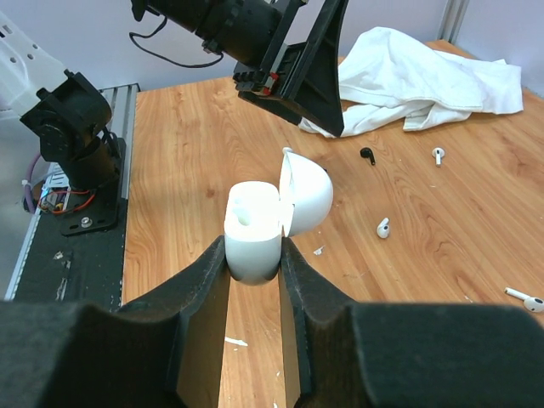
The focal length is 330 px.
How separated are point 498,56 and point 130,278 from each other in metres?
0.799

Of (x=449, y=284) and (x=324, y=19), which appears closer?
(x=324, y=19)

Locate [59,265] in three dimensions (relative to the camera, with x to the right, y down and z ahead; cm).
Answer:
(-24.8, 7.6, 38.8)

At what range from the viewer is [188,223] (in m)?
0.426

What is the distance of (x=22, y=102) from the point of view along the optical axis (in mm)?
356

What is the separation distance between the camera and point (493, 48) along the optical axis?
684mm

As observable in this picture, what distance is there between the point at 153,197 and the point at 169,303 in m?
0.413

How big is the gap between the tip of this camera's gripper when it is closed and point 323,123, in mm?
195

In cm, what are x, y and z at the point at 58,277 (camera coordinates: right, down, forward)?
(-24.3, 8.7, 37.7)

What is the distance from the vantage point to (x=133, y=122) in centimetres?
60.4

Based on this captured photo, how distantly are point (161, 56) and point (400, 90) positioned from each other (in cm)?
47.4

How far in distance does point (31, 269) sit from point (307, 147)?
1.315 feet

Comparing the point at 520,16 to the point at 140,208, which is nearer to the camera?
the point at 140,208

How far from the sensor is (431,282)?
34.7 centimetres

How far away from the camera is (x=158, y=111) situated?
2.047 ft

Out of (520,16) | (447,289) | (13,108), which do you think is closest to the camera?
(447,289)

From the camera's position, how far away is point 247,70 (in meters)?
0.310

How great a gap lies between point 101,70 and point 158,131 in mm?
229

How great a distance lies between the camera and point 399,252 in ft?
1.235

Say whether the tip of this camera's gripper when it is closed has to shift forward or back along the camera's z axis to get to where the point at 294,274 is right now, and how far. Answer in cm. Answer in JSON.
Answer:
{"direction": "back", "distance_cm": 4.9}

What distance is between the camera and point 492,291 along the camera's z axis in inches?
13.21

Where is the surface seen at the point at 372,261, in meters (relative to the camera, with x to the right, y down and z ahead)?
(0.116, 0.067, 0.370)

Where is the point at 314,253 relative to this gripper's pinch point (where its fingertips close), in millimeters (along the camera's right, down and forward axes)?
(58, 40, 233)

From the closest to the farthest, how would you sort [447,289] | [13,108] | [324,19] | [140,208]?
[324,19] < [447,289] < [13,108] < [140,208]

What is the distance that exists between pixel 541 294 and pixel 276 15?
373mm

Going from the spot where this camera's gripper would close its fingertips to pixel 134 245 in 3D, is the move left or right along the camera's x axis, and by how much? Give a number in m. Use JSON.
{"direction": "left", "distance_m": 0.160}
